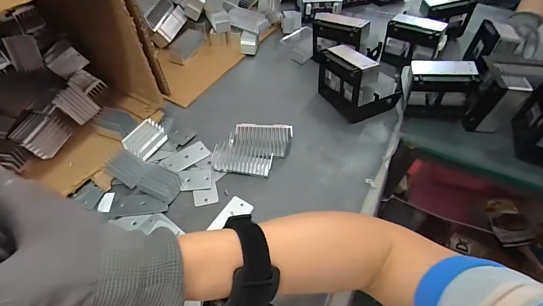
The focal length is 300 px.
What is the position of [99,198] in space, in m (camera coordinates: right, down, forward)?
(-0.253, 0.066, 0.445)

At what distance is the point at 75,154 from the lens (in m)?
0.482

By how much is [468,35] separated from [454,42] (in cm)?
3.2

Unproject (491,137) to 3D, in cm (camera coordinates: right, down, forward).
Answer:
(41.3, -2.9, 56.9)

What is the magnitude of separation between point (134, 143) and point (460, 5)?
71.9 cm

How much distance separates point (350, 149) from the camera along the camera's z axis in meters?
0.508

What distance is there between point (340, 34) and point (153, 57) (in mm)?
352

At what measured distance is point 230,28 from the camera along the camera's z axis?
66.6cm

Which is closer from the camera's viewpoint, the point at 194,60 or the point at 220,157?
the point at 220,157

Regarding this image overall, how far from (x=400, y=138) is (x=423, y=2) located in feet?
1.217

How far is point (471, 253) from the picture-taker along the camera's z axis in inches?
34.69

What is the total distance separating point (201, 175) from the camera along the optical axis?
0.471 m

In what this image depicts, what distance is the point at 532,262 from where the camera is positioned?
0.848m

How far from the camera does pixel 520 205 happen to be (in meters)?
0.867

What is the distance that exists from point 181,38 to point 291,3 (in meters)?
0.334

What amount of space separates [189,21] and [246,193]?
455 millimetres

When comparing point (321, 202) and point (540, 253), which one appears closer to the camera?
point (321, 202)

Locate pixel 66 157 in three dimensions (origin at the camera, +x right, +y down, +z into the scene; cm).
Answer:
(-32.3, 0.7, 47.9)

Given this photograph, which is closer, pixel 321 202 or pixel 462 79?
pixel 321 202

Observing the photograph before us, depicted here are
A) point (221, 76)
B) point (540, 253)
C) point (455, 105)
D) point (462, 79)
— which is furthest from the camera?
point (540, 253)

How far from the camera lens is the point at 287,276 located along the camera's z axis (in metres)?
0.256

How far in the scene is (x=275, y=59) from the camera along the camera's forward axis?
67.7 centimetres

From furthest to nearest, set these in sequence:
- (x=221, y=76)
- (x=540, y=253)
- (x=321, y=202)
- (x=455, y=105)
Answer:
(x=540, y=253) > (x=221, y=76) > (x=455, y=105) > (x=321, y=202)
